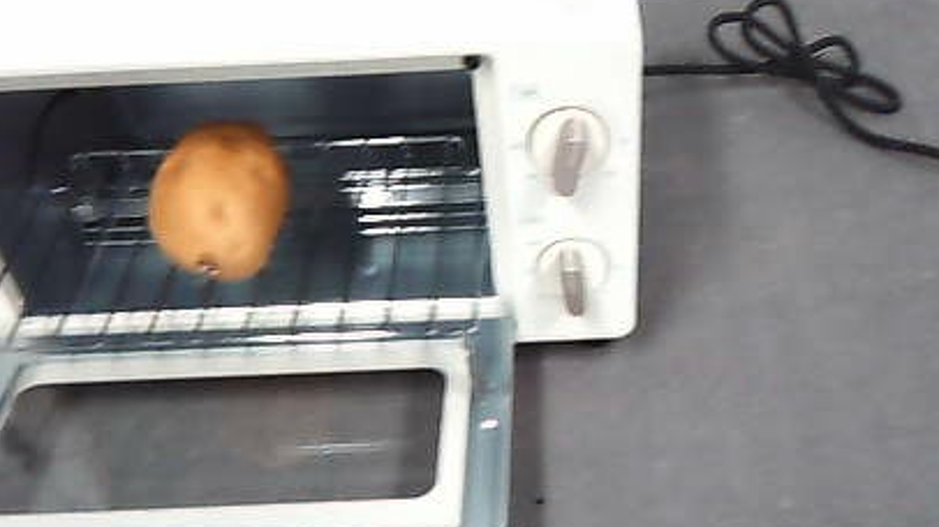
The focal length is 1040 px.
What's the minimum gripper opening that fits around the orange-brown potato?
61 mm
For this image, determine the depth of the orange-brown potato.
498 mm
